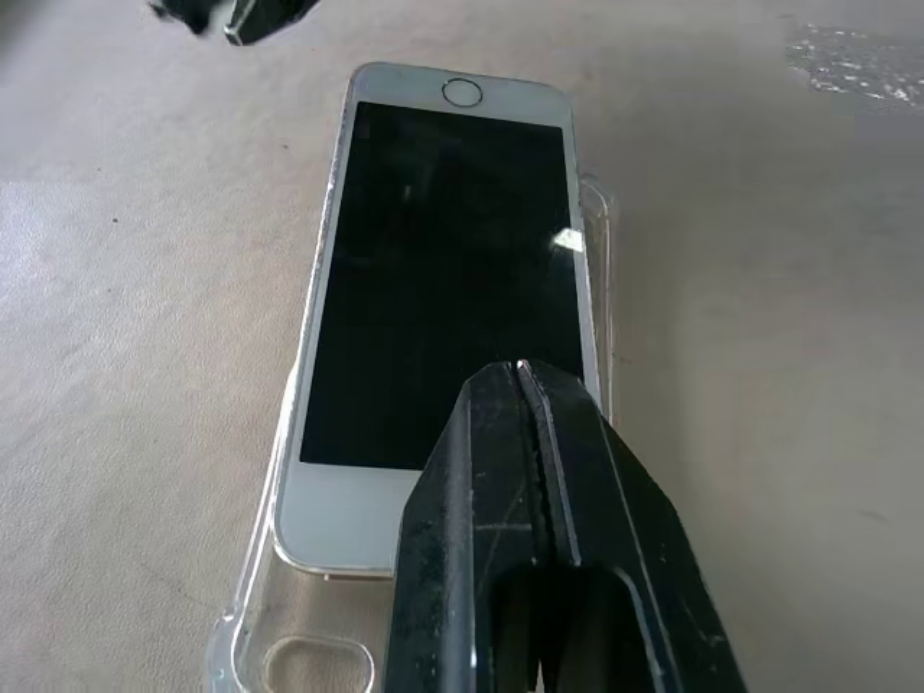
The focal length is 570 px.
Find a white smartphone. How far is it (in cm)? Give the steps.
Position in the image: (451, 263)
Opposite edges: (306, 308), (596, 355)
Span in the image = sqrt((596 - 306)**2 + (355 - 308)**2) = 294 px
Physical span ~ 5.7 cm
Distance = focal length * physical span / span in the image = 570 * 5.7 / 294 = 11.1 cm
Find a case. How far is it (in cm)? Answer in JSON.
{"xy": [293, 631], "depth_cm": 9.3}
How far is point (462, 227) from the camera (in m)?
0.122
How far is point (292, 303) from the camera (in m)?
0.125
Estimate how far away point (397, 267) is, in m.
0.116
